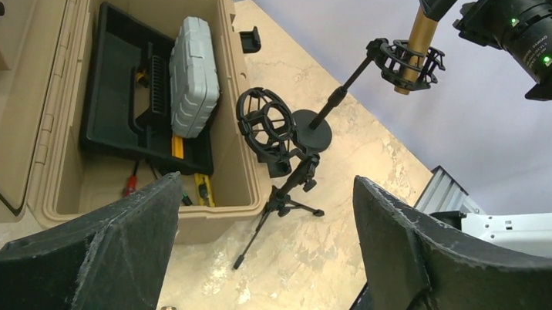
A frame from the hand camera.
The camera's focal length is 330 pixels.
[request] Would a leftward sideways sweep of the gripper, in the camera's view, be the direction that could clip the microphone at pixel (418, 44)?
[reply] no
[request] From the camera's view, if a tape measure were pulled out from the microphone to reach the gripper, which way would it extend, right or left?
[reply] left
[request] Swinging the camera to the right, is the grey plastic case at pixel (193, 70) lost from view later or earlier than the middle of the current shot?
[reply] earlier
